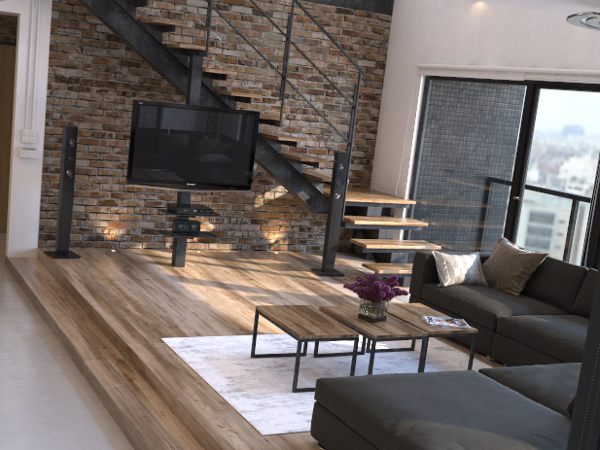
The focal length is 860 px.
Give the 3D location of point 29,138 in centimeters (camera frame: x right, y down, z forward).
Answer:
(-252, -80, 797)

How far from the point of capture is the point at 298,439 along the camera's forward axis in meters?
4.36

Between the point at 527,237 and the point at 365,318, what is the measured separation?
2.78 meters

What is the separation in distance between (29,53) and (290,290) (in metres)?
3.21

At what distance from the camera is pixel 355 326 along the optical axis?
5331mm

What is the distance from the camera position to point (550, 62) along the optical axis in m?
7.41

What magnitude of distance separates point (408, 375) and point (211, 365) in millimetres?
1443

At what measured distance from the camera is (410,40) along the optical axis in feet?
30.3

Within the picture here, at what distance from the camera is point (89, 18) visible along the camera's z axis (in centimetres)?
806

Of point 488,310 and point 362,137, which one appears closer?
point 488,310

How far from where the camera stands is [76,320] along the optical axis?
6.33 meters

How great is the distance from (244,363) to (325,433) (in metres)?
1.36

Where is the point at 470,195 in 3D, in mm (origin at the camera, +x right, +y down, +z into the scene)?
(1642, -280, 8391)

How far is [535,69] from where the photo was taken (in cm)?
750

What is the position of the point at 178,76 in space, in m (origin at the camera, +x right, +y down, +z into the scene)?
(-1.14, -1.39, 8.07)

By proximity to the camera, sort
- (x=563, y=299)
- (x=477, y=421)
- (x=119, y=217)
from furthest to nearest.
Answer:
(x=119, y=217)
(x=563, y=299)
(x=477, y=421)

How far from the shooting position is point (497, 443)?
12.0 ft

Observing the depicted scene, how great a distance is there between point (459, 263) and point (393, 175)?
2.77 m

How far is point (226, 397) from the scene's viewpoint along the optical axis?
4827mm

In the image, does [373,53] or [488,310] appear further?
[373,53]

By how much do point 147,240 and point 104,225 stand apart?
477 mm

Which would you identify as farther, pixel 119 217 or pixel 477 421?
pixel 119 217

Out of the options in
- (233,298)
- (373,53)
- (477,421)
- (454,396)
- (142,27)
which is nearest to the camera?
(477,421)
